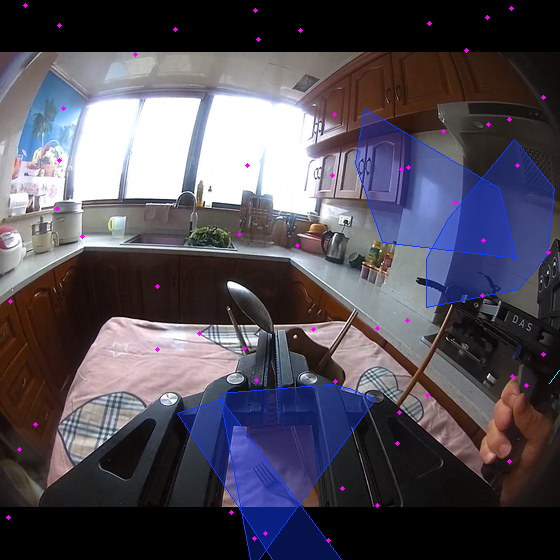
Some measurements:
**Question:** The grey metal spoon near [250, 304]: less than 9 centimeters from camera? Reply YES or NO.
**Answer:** NO

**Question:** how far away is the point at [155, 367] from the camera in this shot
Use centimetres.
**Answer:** 39.9 centimeters

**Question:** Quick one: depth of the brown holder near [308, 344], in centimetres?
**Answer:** 33.2 centimeters

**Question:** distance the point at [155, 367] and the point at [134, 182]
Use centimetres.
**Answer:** 194.4 centimeters

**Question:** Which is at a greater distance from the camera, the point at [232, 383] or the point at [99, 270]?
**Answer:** the point at [99, 270]

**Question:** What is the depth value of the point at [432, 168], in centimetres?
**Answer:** 67.7 centimeters

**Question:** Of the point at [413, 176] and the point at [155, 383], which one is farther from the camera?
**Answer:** the point at [413, 176]

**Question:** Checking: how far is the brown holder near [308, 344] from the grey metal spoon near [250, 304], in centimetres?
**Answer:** 24.4 centimeters

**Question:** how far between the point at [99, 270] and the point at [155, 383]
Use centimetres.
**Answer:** 118.2 centimeters

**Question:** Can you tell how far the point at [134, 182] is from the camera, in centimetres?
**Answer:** 159.9 centimeters

